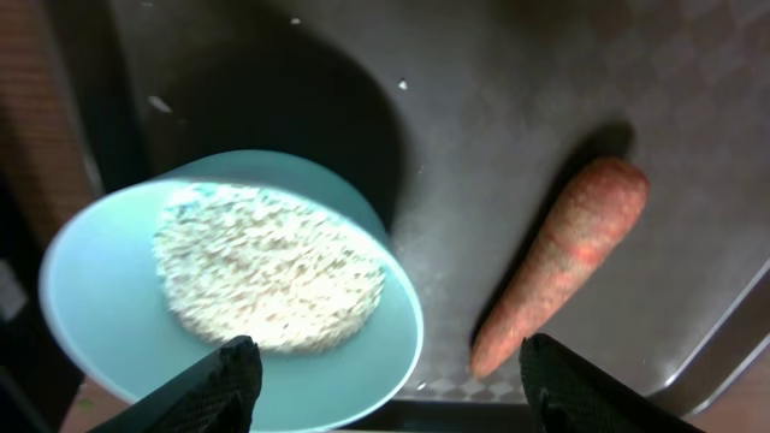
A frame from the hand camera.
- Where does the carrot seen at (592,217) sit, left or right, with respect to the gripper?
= right
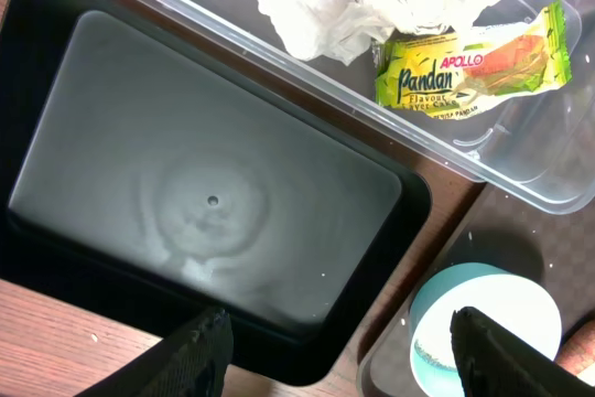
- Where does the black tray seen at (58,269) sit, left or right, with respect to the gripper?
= left
